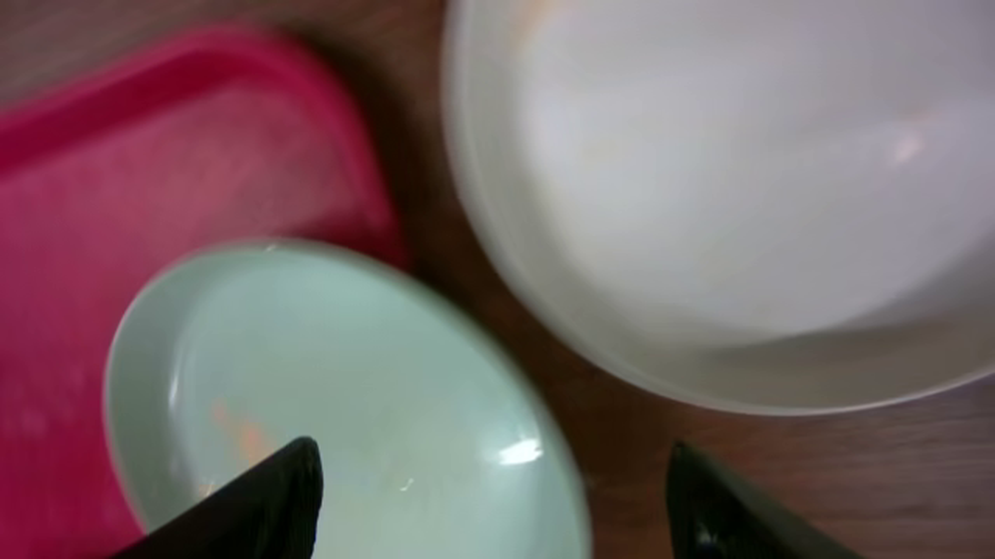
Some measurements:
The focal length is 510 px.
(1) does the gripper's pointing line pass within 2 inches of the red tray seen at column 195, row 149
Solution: No
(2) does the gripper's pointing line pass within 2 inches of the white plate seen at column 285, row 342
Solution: No
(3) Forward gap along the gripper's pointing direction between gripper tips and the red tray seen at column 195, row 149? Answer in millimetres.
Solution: 107 millimetres along the approach axis.
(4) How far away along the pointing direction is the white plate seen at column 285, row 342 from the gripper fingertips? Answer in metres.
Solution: About 0.086 metres.
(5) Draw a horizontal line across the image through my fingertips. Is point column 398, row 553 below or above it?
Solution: Point column 398, row 553 appears below the fingertips in the image.
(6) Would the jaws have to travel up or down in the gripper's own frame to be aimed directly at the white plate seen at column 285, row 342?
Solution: You'd move down.
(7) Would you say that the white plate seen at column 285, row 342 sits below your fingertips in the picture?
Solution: No.
